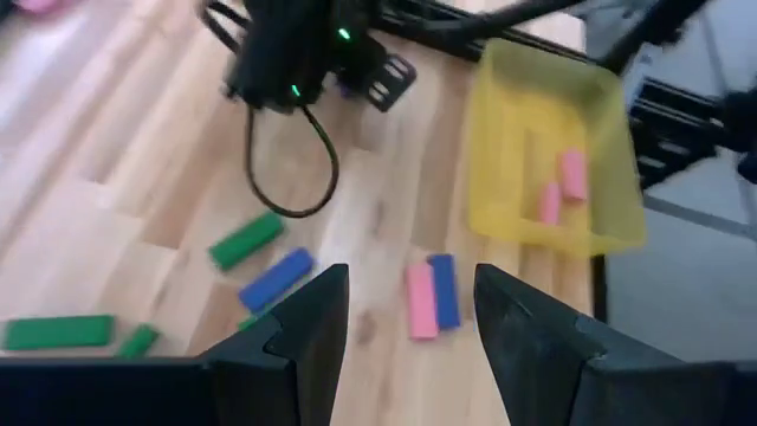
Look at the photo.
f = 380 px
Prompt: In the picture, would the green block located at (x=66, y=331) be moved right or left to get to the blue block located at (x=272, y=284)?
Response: right

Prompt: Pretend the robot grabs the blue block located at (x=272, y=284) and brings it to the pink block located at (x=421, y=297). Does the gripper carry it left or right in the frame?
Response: right

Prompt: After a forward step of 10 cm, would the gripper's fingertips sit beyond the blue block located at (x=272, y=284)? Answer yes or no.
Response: no

